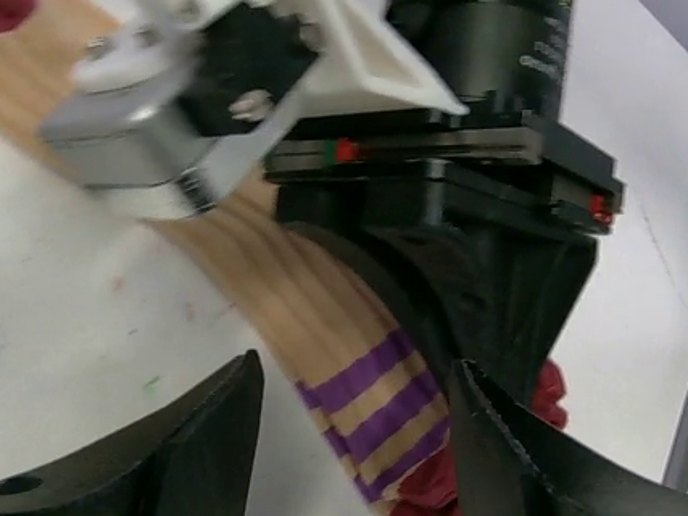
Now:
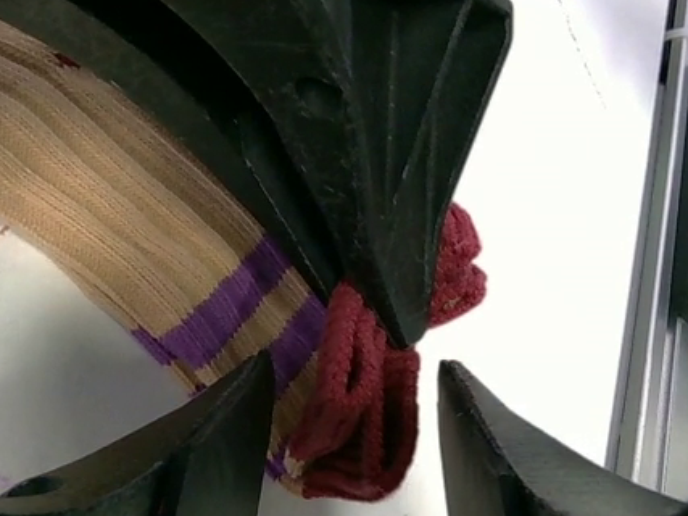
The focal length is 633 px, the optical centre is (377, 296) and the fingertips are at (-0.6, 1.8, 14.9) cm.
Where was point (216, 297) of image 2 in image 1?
[352, 369]
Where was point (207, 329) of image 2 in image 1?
[342, 389]
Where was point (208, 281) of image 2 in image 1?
[348, 358]
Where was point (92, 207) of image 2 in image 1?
[287, 303]
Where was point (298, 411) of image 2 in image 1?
[395, 458]
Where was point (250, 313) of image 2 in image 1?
[370, 385]
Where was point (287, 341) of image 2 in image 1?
[391, 408]
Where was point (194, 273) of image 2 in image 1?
[340, 352]
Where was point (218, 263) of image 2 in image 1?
[356, 348]
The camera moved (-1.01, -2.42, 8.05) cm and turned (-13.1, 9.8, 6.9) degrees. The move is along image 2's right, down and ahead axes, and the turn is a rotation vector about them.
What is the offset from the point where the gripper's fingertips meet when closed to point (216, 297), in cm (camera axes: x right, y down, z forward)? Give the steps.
Same point in image 1: (352, 369)
Lens distortion: small
With the camera's turn undone = (352, 369) rotated by (13.1, -9.8, -6.9) degrees = (242, 233)
Shift in y = 233 - 297 = -64 px
Pixels from centre = 233 - 296 = -63 px
Depth = (focal length * move down - pixels from centre * move ahead) / shift = (633 * (-2.42) - (-63) * 8.05) / (-64) = (-1531.86 - (-507.15)) / (-64) = -1024.71 / (-64) = 16.0 cm
Right of the camera = (x - centre x) * depth / focal length = (216 - 377) * 16.0 / 633 = -4.1 cm
Down from the camera = (y - centre y) * depth / focal length = (297 - 296) * 16.0 / 633 = 0.0 cm
From the fingertips = (right, down, depth) - fingertips = (-4.1, 0.0, 16.0) - (-0.6, 1.8, 14.9) = (-3.5, -1.8, 1.1) cm
If I closed now, would that point be between the fingertips? no
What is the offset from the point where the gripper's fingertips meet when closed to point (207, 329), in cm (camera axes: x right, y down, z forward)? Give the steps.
Same point in image 1: (342, 389)
Lens distortion: small
With the camera's turn undone = (342, 389) rotated by (13.1, -9.8, -6.9) degrees = (235, 254)
Shift in y = 254 - 329 = -75 px
Pixels from centre = 254 - 296 = -42 px
Depth = (focal length * move down - pixels from centre * move ahead) / shift = (633 * (-2.42) - (-42) * 8.05) / (-75) = (-1531.86 - (-338.1)) / (-75) = -1193.76 / (-75) = 15.9 cm
Right of the camera = (x - centre x) * depth / focal length = (207 - 377) * 15.9 / 633 = -4.3 cm
Down from the camera = (y - centre y) * depth / focal length = (329 - 296) * 15.9 / 633 = 0.8 cm
From the fingertips = (right, down, depth) - fingertips = (-4.3, 0.8, 15.9) - (-0.6, 1.8, 14.9) = (-3.7, -1.0, 1.0) cm
If I closed now, would that point be between the fingertips? maybe
